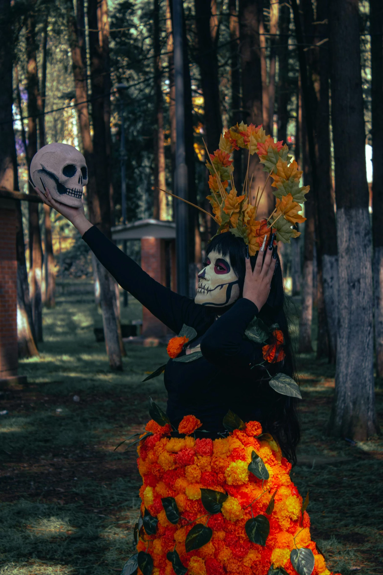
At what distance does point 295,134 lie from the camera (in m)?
24.6

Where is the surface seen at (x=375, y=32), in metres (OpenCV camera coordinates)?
(3.63, -5.01, 11.82)

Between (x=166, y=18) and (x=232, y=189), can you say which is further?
(x=166, y=18)

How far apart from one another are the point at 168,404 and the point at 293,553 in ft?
2.71

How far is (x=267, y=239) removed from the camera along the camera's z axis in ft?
8.54

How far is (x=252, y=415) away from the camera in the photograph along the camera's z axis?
267 cm

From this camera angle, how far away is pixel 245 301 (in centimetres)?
249

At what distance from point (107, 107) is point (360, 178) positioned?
58.1 ft

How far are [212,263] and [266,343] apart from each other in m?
0.45

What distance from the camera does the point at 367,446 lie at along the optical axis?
288 inches

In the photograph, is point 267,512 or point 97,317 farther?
point 97,317

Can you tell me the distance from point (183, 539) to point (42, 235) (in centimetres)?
5927

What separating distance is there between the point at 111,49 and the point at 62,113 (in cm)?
1291

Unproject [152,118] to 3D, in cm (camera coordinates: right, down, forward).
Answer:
(-173, -746, 2648)

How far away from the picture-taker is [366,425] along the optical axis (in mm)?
7461

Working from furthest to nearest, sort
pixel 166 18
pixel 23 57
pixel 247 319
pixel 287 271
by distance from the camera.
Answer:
1. pixel 287 271
2. pixel 23 57
3. pixel 166 18
4. pixel 247 319

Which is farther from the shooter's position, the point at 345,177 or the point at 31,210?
the point at 31,210

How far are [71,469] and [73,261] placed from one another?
52.3m

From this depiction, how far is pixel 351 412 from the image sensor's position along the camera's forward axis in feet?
24.5

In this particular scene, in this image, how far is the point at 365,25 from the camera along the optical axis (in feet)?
46.1

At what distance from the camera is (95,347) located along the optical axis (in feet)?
59.9

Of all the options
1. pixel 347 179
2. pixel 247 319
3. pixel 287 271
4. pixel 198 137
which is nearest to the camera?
pixel 247 319

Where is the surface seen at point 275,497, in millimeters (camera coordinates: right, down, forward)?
(354, 884, 2527)
